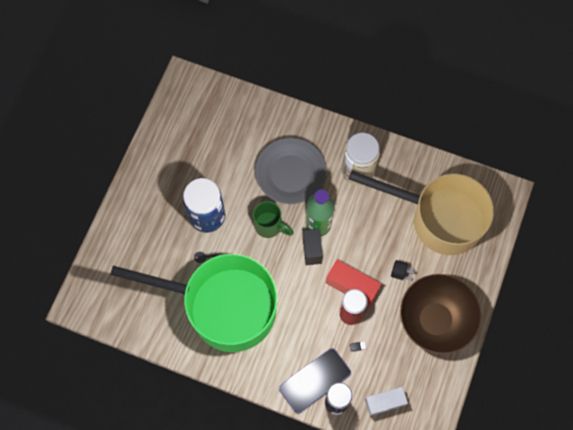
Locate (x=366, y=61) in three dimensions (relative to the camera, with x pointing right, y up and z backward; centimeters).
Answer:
(28.2, 54.0, -306.0)

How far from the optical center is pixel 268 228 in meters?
1.98

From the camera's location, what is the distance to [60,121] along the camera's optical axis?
298.9 centimetres

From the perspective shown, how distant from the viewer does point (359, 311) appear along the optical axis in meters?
1.86

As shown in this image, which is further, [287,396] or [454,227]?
[454,227]

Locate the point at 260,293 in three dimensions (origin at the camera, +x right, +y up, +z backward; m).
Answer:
(-0.059, -0.180, -2.001)

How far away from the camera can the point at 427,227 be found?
2051 mm

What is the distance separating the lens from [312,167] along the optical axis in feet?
6.88

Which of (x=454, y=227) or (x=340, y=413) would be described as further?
(x=454, y=227)

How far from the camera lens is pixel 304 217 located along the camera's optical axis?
2064mm

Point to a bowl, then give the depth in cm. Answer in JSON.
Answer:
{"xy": [440, 313], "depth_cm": 198.5}

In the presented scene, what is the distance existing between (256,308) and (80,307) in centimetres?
40.4

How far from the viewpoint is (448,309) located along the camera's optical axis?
1.99 meters

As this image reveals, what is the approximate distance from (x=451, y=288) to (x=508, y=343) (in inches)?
34.07

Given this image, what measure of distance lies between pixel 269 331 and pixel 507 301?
111.5 cm

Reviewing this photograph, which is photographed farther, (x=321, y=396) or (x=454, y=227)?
(x=454, y=227)

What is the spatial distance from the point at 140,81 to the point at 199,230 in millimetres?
1157

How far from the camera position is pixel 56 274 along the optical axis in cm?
281.7

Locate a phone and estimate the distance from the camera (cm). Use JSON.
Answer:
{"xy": [314, 380], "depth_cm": 193.4}
